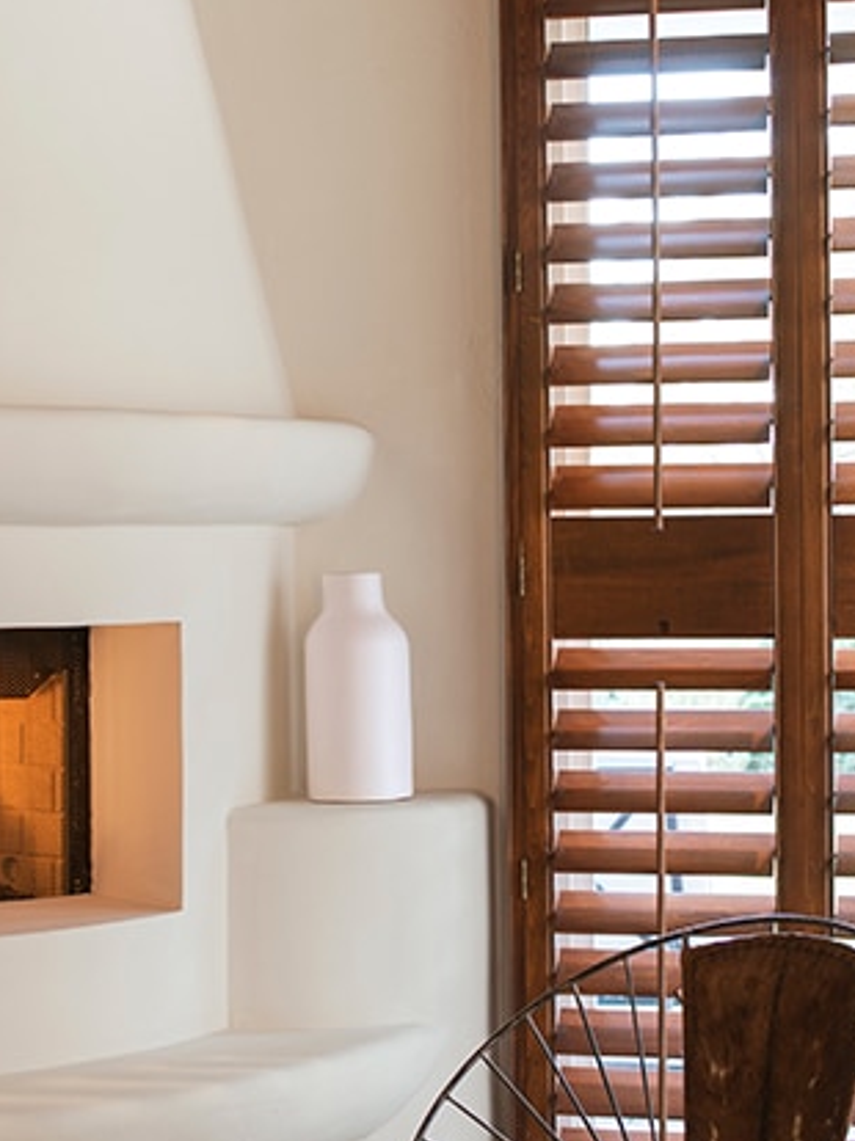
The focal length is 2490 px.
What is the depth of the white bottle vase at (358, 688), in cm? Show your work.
Edges: (356, 572), (360, 803)
Real size ≈ 38.2 cm
Apparent size = sqrt((360 - 356)^2 + (803 - 572)^2) = 231 px
Depth = focal length * real size / apparent size = 2490 * 38.2 / 231 = 411.8 cm
